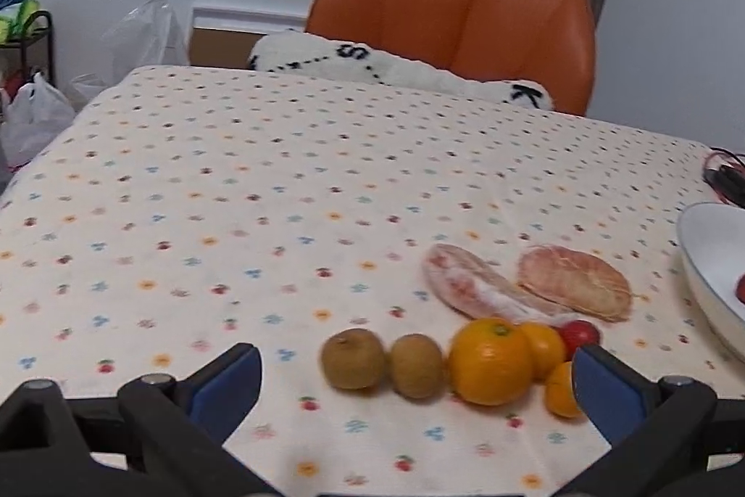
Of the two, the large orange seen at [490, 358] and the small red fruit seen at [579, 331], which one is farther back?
small red fruit
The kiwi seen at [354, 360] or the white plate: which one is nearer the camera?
kiwi
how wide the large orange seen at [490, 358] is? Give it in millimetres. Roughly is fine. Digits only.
36
